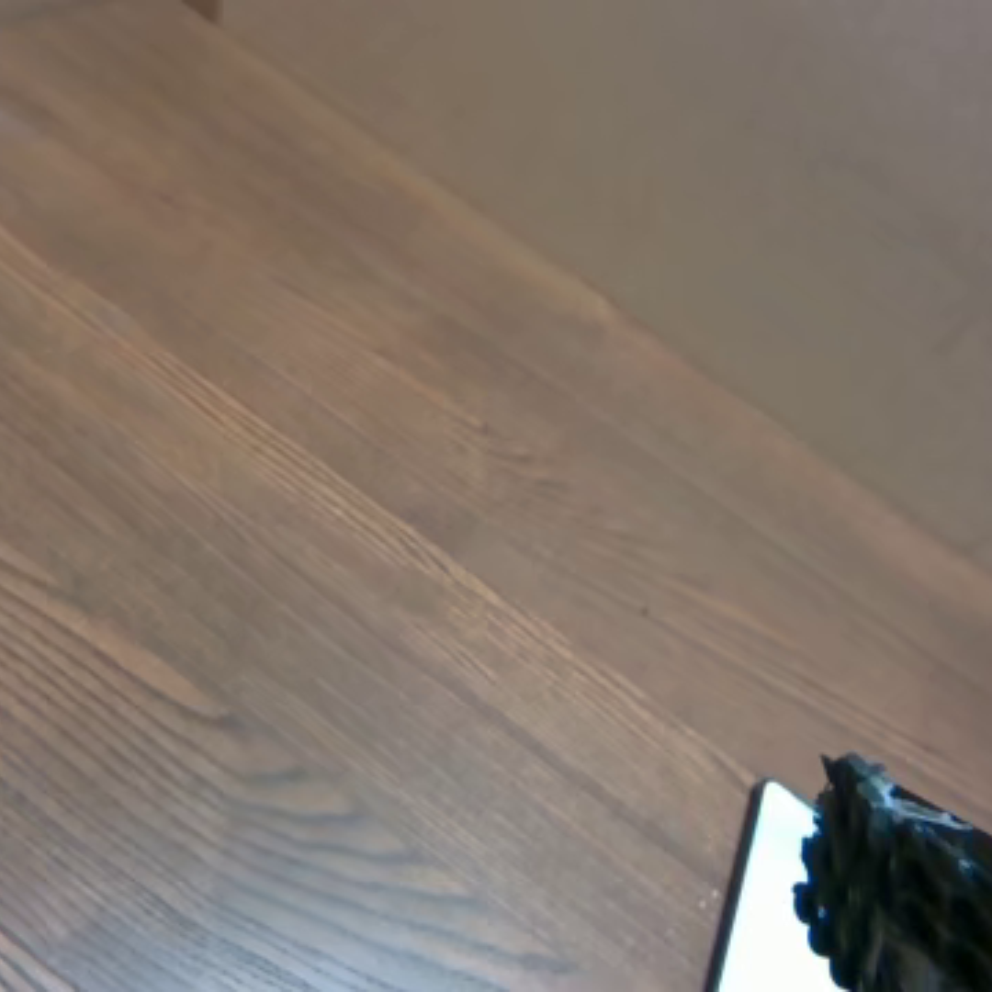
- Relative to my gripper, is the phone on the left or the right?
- right
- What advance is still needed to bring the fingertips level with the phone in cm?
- 23.1 centimetres
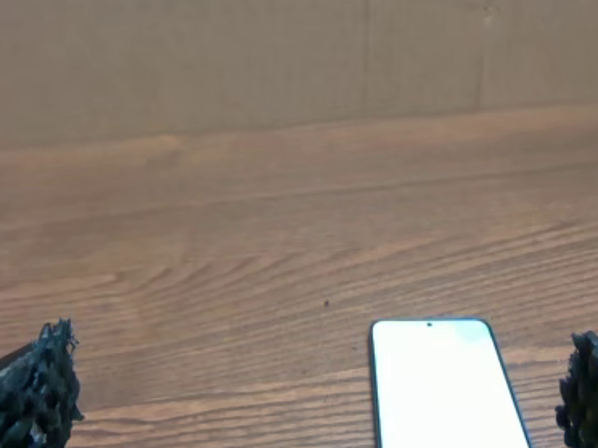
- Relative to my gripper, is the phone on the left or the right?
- right
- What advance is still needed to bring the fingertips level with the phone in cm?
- 11.9 centimetres
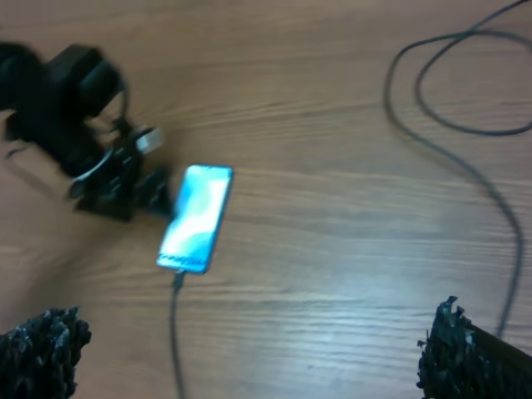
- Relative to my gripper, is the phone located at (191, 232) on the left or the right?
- left
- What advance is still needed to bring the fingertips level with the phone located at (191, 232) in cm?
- 36.5 centimetres
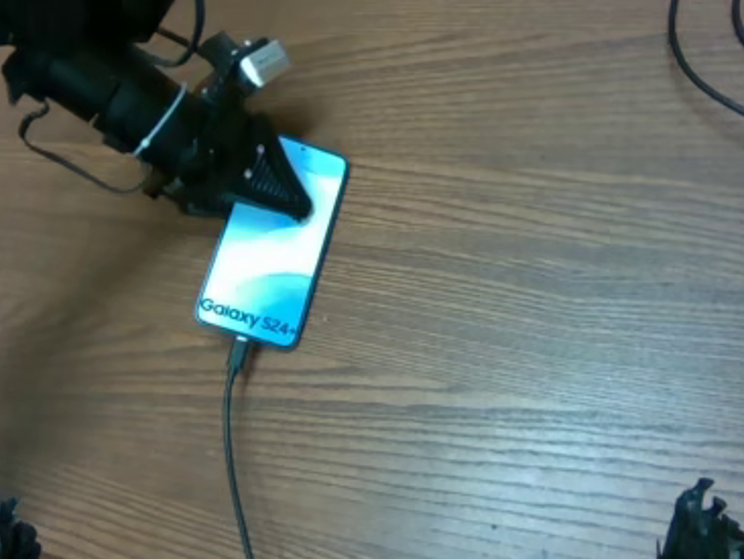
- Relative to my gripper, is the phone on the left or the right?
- left
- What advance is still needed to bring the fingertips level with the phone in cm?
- 38.4 centimetres
